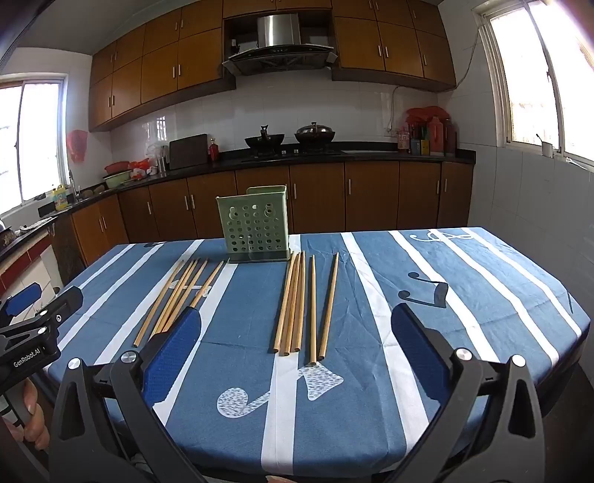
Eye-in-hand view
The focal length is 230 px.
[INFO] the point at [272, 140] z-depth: 1.59 metres.
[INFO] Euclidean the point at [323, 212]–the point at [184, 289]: 1.34 metres.
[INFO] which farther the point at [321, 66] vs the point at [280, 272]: The point at [321, 66].
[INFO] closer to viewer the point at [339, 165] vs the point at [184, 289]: The point at [184, 289].
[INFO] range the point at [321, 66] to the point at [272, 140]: 0.90 metres.
